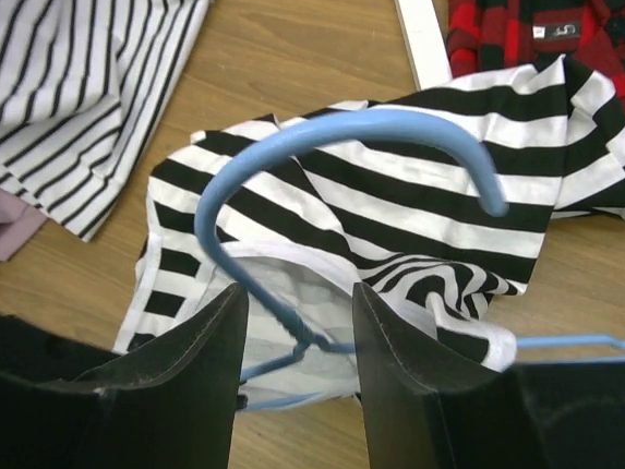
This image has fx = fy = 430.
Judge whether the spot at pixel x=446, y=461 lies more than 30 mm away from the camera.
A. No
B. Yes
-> B.
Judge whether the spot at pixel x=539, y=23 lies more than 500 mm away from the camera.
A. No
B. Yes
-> A.
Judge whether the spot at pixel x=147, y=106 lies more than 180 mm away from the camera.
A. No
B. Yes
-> B.
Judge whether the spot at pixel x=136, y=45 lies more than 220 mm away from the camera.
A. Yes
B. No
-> A.
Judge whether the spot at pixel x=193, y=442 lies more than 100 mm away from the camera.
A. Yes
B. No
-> B.
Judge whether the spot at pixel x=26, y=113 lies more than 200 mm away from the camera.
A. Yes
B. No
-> A.
